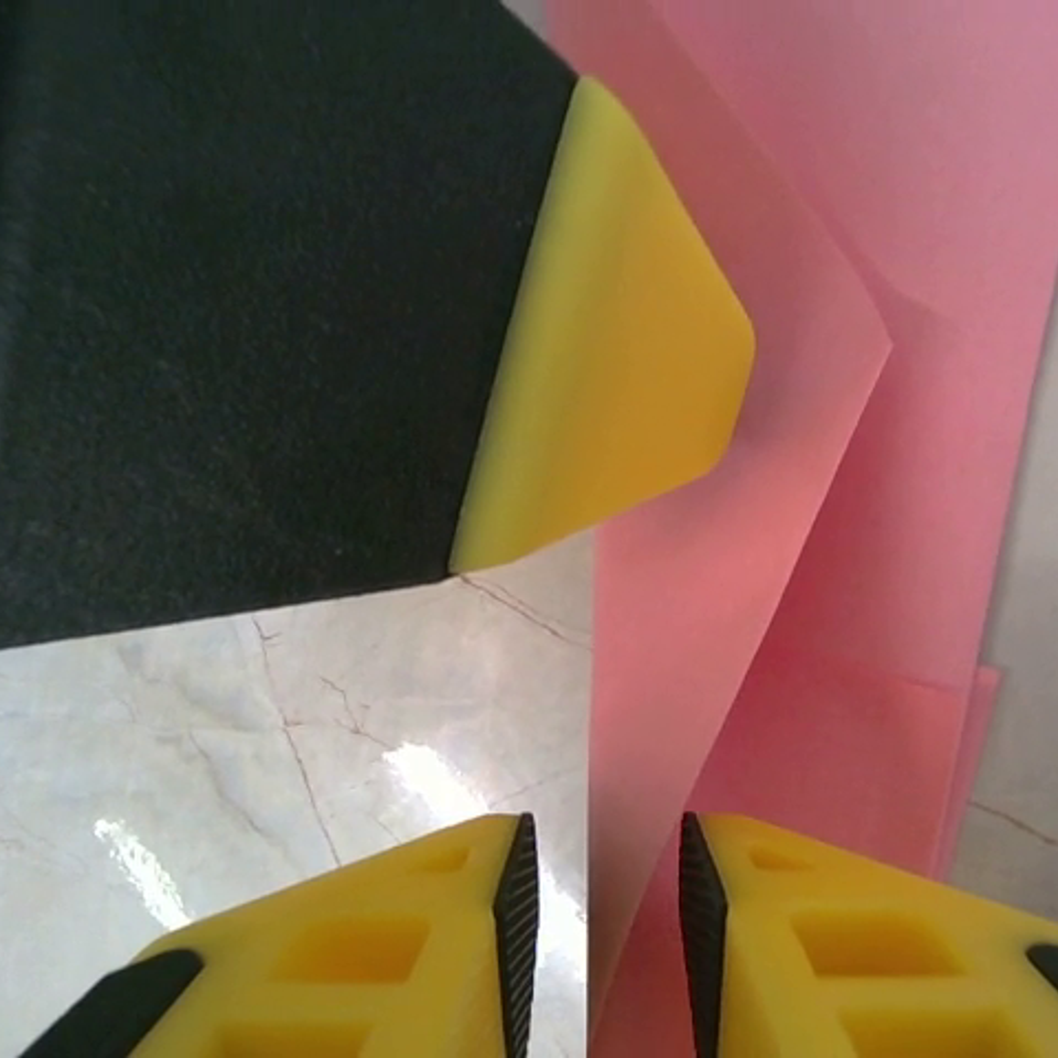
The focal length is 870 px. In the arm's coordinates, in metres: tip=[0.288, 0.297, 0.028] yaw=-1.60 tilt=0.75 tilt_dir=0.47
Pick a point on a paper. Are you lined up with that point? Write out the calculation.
Paper: pixel (821, 710)
Going straight down, the gripper lands at: (661, 835)
Error right in the image ~ 0.021 m
Error up in the image ~ 0.016 m
Image right, in the arm's axes = (cos(yaw), sin(yaw)) = (cos(-1.60), sin(-1.60)) = (-0.029, -1.000)
Image up, in the arm's axes = (-sin(yaw), cos(yaw)) = (1.000, -0.029)
Move = error right * image right + error up * image up = 0.021 * (-0.029, -1.000) + 0.016 * (1.000, -0.029) = (0.015, -0.021) m
New position = tip + move = (0.288, 0.297) + (0.015, -0.021) = (0.303, 0.276) m
Distance to move = sqrt(0.015**2 + (-0.021)**2) = 0.026 m
Lined up (within 0.02 m)? 0.026 >= 0.02, so no
